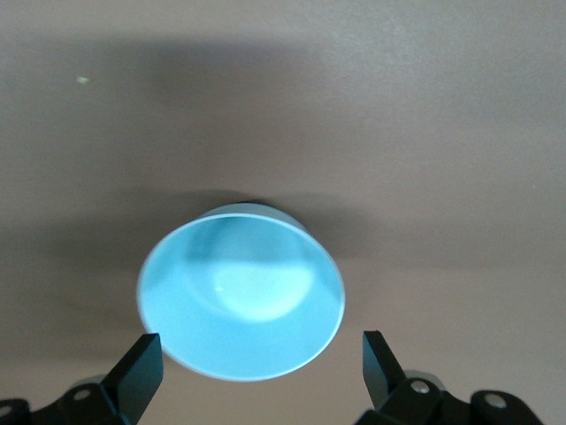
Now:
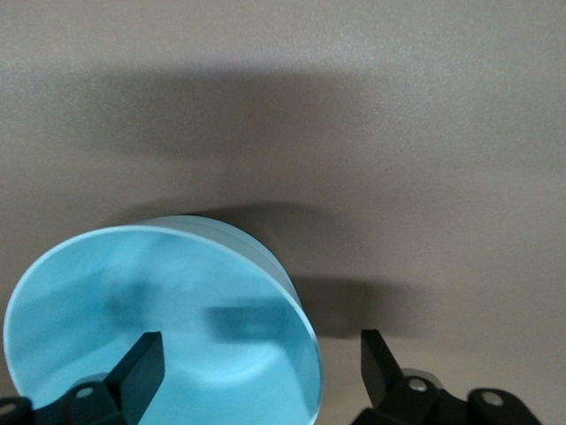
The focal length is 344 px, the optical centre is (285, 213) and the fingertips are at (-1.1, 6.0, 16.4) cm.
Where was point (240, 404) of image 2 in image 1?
[286, 327]
